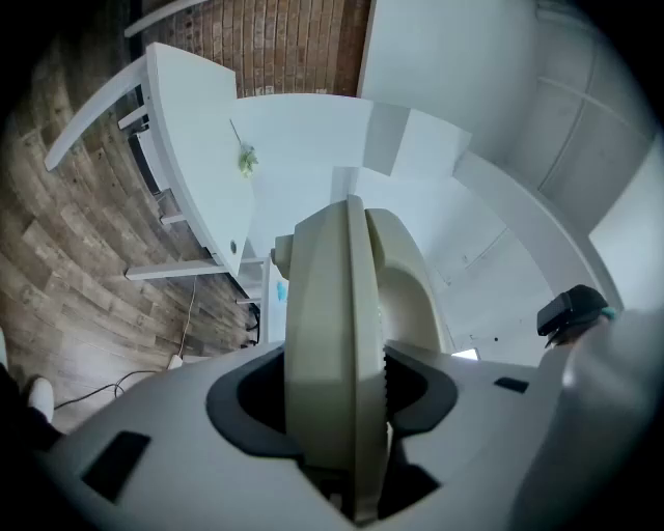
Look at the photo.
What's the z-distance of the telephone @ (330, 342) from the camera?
Its depth is about 3.0 in.
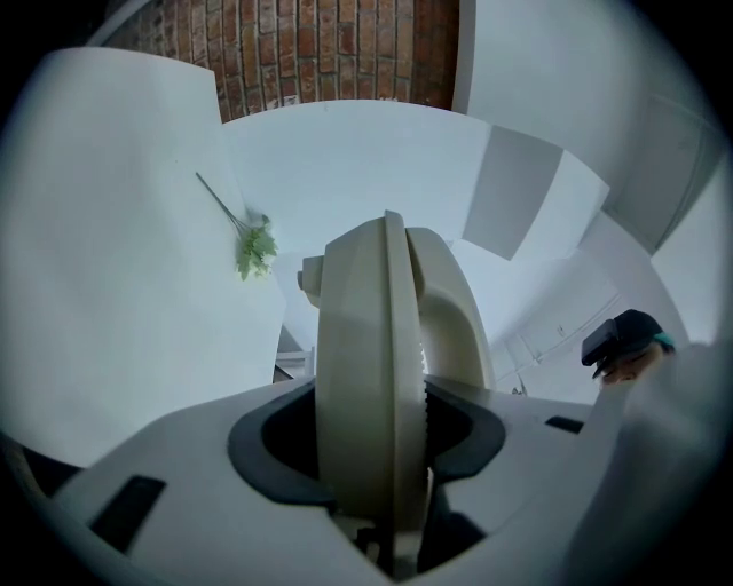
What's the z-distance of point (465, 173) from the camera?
Its depth is about 15.5 in.
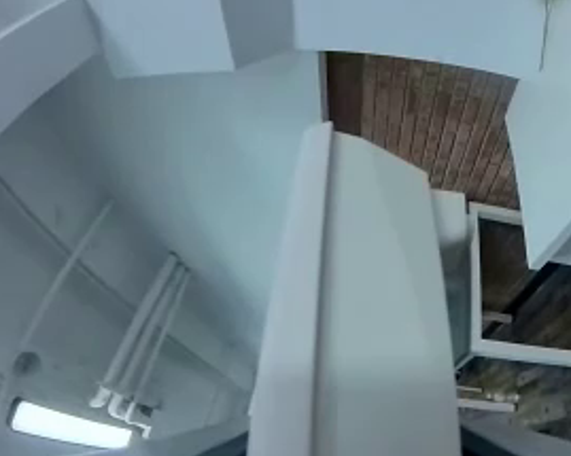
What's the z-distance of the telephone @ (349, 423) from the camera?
Its depth is about 2.7 in.
